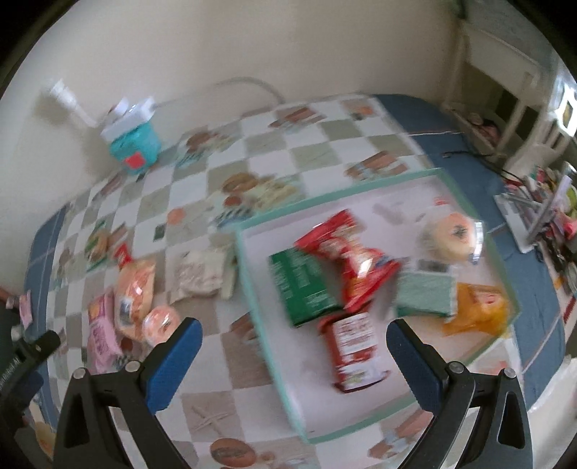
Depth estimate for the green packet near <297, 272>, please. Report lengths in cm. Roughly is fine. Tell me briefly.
The camera sees the green packet near <297, 272> at a depth of 21 cm.
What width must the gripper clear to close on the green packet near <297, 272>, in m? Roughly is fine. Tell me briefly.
The breadth of the green packet near <297, 272> is about 0.04 m.
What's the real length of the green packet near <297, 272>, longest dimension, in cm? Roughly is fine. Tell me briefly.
Measured end to end, the green packet near <297, 272> is approximately 7 cm.
